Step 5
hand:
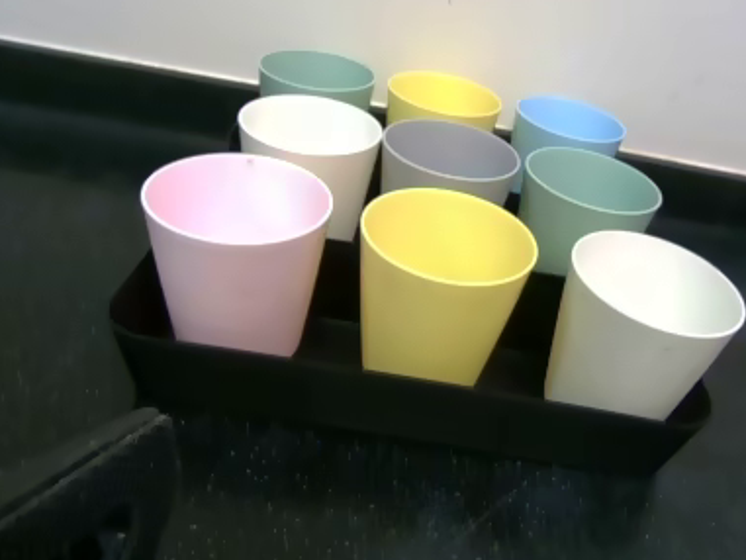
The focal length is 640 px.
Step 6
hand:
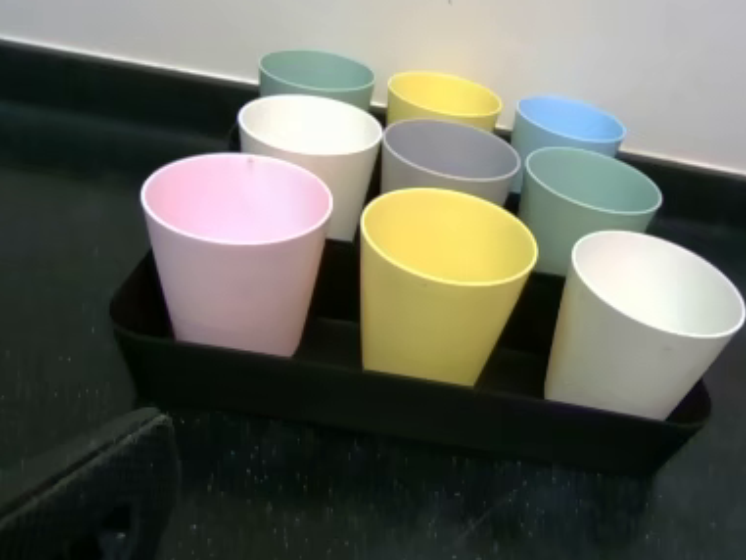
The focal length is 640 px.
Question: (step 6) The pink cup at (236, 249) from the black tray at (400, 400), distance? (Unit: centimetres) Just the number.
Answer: 9.3

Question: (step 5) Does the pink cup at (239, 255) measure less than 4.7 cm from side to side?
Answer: no

